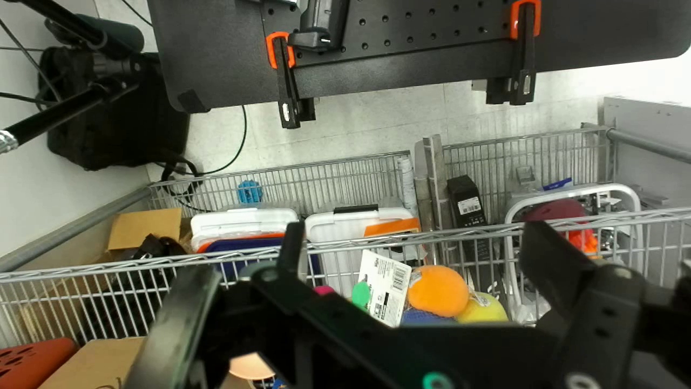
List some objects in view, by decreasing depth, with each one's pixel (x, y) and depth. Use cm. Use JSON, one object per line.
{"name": "metal wire basket", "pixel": [308, 189], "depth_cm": 127.6}
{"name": "black backpack", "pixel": [141, 127], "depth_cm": 106.6}
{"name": "black box", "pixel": [465, 202], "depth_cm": 103.6}
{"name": "cardboard box", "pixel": [55, 309], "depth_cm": 83.6}
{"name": "cardboard box", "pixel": [100, 363], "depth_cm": 61.5}
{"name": "orange plastic container", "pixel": [27, 366], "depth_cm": 61.3}
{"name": "yellow ball", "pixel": [486, 308], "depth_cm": 53.3}
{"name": "orange plush ball", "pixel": [440, 290], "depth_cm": 52.9}
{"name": "black and orange clamp", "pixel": [293, 109], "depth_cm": 44.5}
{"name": "black and orange clamp", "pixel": [518, 89], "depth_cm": 41.3}

